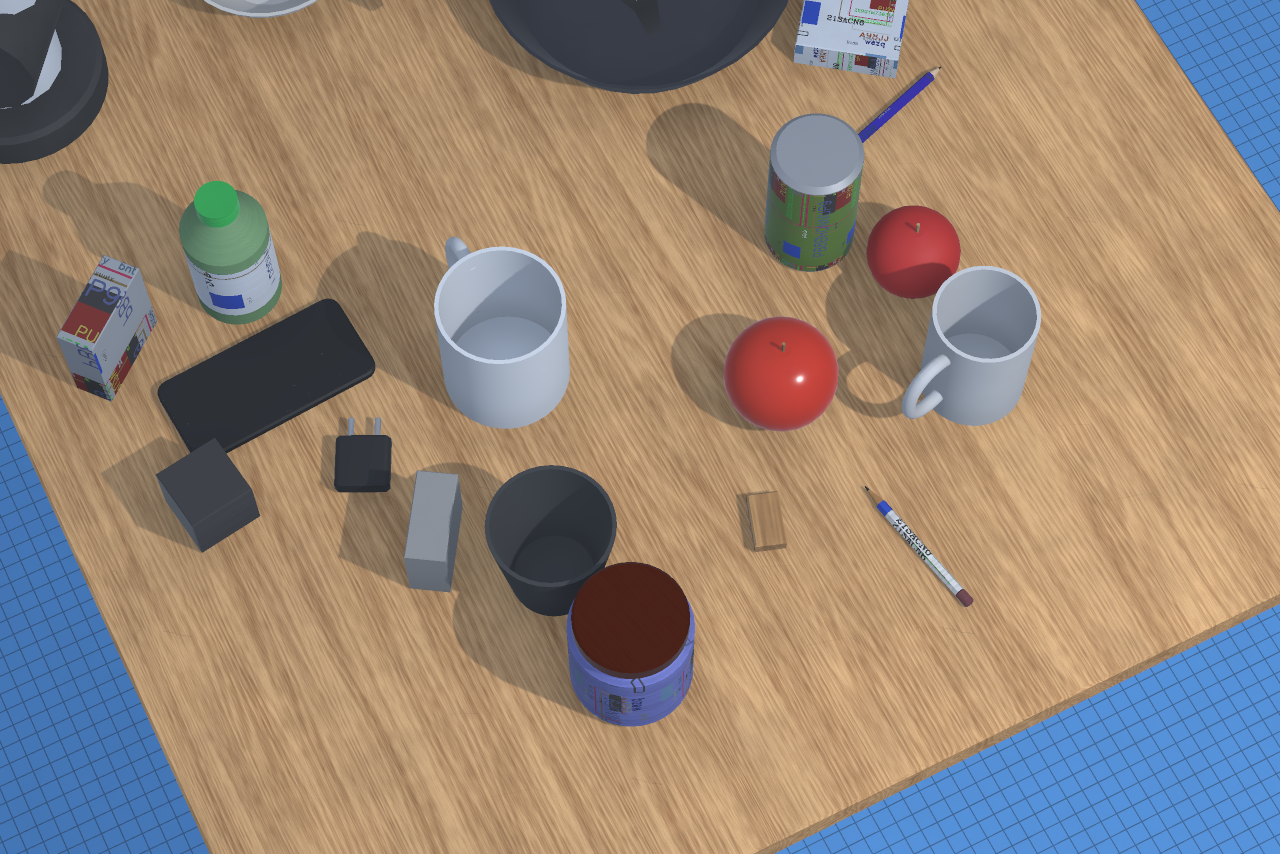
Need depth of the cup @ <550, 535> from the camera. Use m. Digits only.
2.02
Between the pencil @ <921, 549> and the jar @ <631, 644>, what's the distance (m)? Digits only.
0.25
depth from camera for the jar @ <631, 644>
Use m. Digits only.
1.88
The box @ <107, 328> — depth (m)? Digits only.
2.01
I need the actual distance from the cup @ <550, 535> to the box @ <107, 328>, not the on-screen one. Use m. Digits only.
0.34
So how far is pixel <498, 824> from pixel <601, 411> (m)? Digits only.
0.31
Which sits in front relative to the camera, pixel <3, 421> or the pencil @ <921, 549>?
pencil @ <921, 549>
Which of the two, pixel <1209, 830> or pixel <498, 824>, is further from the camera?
pixel <1209, 830>
